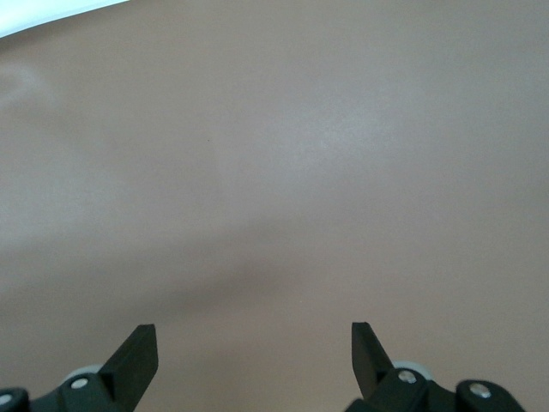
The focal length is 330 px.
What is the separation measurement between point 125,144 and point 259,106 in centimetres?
26.2

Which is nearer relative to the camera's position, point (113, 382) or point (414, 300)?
point (113, 382)

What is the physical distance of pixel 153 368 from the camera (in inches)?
6.66

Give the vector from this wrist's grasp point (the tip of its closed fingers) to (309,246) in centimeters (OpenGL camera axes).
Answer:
(7.3, -1.5, -47.2)

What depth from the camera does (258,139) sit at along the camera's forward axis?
617 mm

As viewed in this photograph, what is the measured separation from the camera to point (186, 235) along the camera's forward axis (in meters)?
0.638

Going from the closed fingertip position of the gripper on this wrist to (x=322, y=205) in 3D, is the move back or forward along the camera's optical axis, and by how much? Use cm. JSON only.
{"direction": "forward", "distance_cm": 46.3}

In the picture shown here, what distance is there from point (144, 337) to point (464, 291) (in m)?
0.660

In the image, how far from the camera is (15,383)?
671mm

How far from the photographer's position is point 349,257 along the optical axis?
2.085 ft

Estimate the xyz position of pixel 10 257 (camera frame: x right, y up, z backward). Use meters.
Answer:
(-0.524, -0.100, -0.647)

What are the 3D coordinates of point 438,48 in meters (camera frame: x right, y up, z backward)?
(0.291, 0.286, -0.591)

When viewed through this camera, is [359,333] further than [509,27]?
No

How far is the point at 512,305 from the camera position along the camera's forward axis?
2.085 feet

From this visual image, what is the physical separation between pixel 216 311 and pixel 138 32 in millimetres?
543

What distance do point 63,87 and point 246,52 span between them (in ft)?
1.146

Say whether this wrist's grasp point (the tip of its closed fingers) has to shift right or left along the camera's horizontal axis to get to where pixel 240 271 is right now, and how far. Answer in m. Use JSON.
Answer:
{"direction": "left", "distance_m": 0.059}

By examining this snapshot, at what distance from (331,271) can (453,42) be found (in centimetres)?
47.2

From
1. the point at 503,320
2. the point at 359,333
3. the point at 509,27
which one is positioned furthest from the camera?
the point at 503,320

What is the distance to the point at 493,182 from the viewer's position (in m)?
0.614

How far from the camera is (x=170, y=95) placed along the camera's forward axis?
612mm

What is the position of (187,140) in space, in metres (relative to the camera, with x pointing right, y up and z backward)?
(-0.167, 0.125, -0.620)

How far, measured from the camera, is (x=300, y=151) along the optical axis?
617 mm

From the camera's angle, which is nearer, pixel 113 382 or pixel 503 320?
pixel 113 382

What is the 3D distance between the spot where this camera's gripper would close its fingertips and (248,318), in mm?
514

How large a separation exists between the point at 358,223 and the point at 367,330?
1.665 feet

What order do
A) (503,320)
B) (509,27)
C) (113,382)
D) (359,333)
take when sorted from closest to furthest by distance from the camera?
1. (113,382)
2. (359,333)
3. (509,27)
4. (503,320)
